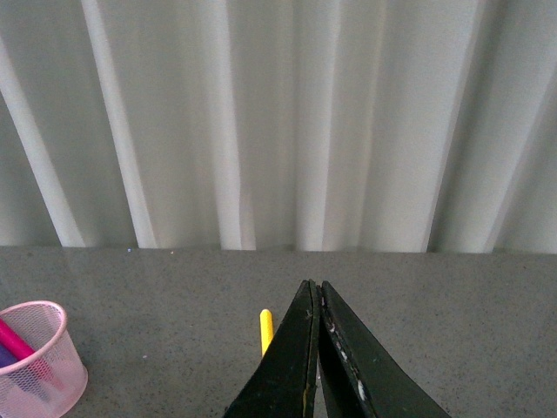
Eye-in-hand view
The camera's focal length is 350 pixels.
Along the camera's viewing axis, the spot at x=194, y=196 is 62.8 centimeters out.
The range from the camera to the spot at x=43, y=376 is 33.3 centimeters.
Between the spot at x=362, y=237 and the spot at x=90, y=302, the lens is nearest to the spot at x=90, y=302.
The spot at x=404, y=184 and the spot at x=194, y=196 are 36.4 centimeters apart.
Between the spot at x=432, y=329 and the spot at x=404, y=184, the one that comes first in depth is the spot at x=432, y=329.
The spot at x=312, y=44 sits 47.9 centimeters from the camera.
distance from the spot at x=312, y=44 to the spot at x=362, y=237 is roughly 35.0 centimeters
